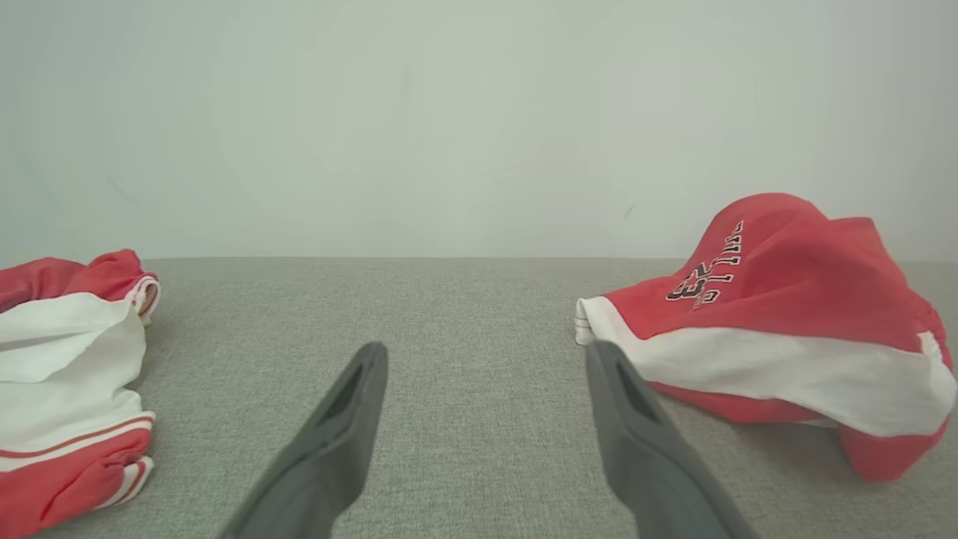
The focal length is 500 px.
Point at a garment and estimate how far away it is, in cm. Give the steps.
Position in the image: (787, 332)
Opposite edges: (737, 421), (824, 216)
Apparent span = √((824 − 737)² + (421 − 216)²) = 223 px
Real span ≈ 10.6 cm
Distance = focal length × real span / apparent span = 500 × 10.6 / 223 = 23.8 cm
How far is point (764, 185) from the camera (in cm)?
61.3
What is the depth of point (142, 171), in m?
0.533
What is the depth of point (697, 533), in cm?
6.6
